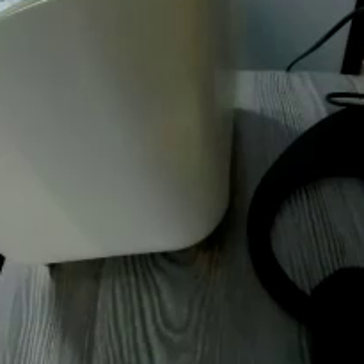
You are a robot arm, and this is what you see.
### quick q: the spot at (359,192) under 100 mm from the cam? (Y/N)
N.

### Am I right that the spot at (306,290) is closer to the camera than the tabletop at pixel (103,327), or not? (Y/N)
Y.

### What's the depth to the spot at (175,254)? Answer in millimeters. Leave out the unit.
164

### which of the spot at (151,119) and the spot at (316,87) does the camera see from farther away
spot at (316,87)

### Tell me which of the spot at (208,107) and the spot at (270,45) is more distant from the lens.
spot at (270,45)

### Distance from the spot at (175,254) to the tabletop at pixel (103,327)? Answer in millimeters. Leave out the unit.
56

